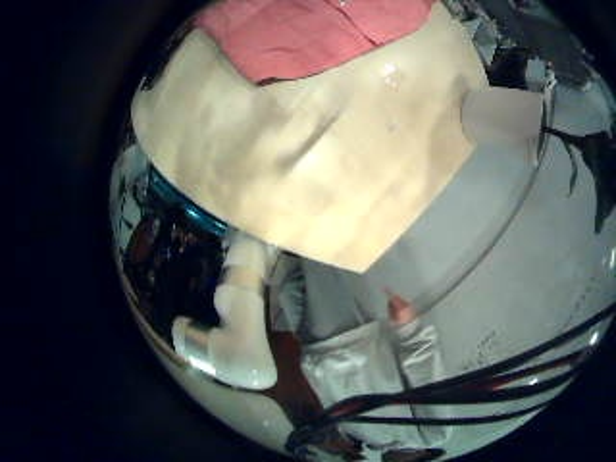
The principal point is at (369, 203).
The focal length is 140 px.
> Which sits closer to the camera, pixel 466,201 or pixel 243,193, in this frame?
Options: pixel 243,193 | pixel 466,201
pixel 243,193
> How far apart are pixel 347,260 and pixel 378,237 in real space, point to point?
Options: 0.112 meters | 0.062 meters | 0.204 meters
0.112 meters
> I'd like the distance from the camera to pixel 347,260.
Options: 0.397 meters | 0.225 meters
0.397 meters
